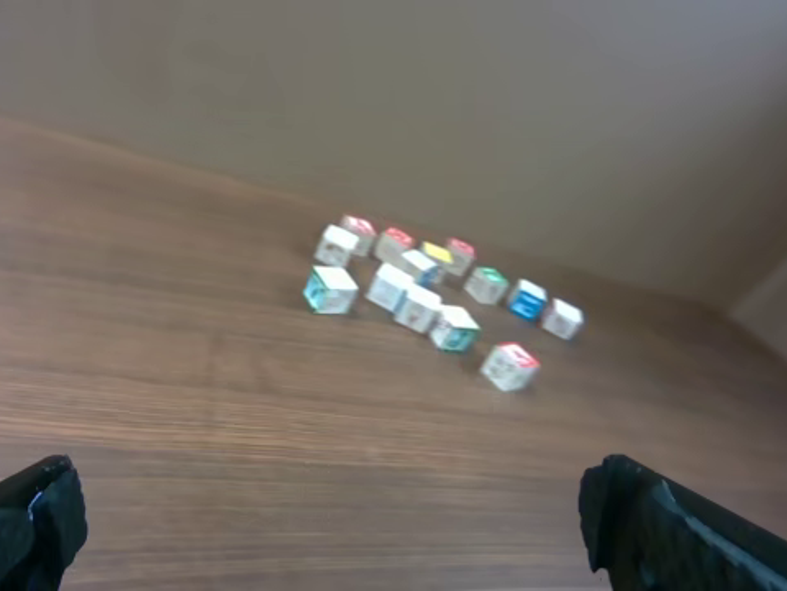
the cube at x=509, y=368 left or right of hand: right
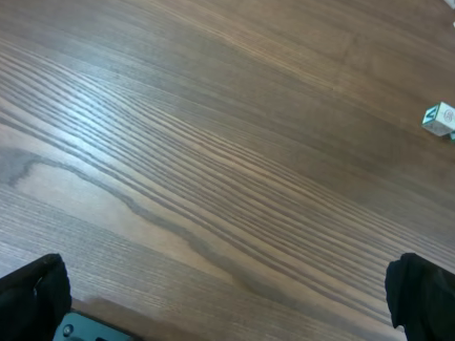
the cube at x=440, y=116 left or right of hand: right
